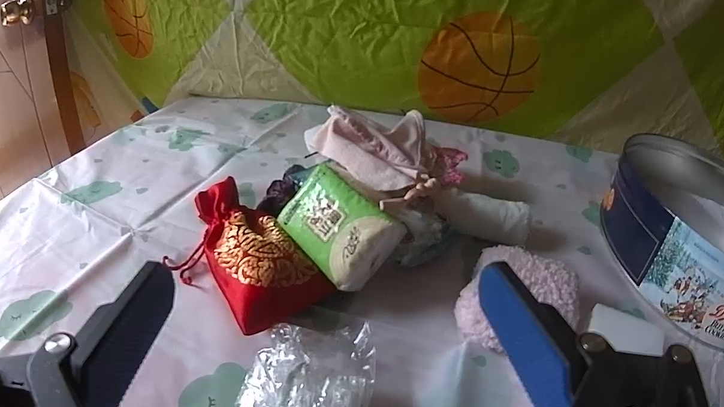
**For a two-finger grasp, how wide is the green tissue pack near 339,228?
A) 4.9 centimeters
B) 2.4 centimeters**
A

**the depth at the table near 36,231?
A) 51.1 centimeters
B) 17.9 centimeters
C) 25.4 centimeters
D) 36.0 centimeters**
C

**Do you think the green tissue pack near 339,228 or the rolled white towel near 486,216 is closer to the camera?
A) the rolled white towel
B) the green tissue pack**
B

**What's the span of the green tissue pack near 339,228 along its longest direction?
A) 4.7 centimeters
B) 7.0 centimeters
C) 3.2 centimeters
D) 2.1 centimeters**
B

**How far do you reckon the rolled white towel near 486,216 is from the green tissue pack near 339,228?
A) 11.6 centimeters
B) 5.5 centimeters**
A

